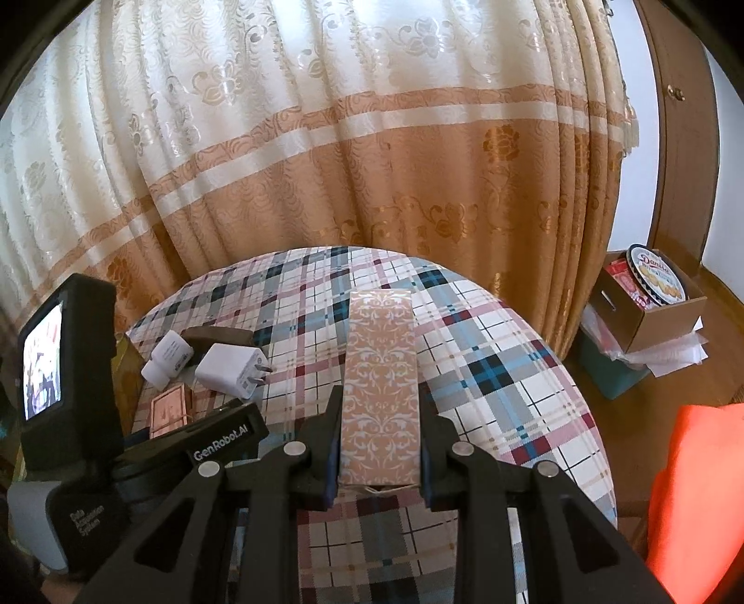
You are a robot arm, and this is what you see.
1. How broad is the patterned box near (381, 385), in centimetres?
2.6 cm.
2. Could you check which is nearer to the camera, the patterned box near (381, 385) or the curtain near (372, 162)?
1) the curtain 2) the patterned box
2
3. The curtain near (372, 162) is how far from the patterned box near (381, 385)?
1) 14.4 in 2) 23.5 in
1
